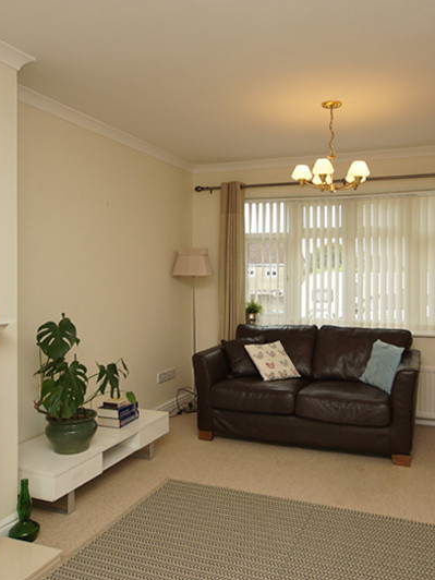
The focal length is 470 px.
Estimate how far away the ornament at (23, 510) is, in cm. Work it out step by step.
Endpoints: (27, 478), (14, 539)
Actual size: about 30.8 cm
Apparent size = sqrt((27 - 14)^2 + (539 - 478)^2) = 62 px
Distance from the camera = focal length * actual size / apparent size = 470 * 30.8 / 62 = 233.5 cm
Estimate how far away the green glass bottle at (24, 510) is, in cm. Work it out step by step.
Endpoints: (27, 479), (14, 539)
Actual size: about 30.6 cm
Apparent size = sqrt((27 - 14)^2 + (539 - 479)^2) = 61 px
Distance from the camera = focal length * actual size / apparent size = 470 * 30.6 / 61 = 235.8 cm
